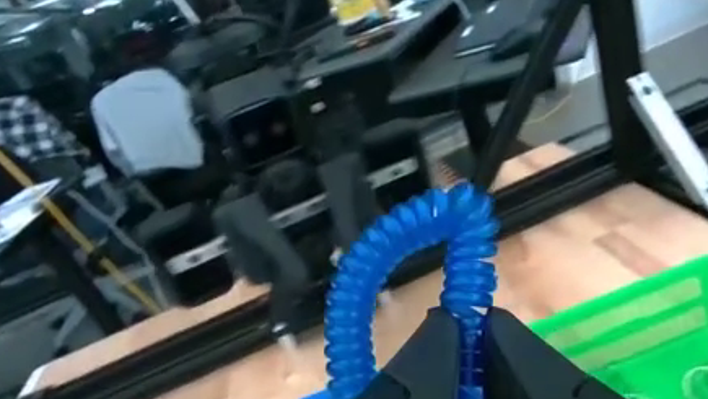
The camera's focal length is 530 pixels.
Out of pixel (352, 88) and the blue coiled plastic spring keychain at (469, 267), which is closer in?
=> blue coiled plastic spring keychain at (469, 267)
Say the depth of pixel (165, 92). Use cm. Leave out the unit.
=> 275.7
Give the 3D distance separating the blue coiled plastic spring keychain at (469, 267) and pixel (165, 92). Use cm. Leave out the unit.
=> 286.4
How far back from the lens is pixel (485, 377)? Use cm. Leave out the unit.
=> 8.9
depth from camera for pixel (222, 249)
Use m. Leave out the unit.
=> 0.342
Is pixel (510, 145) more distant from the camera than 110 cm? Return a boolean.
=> False
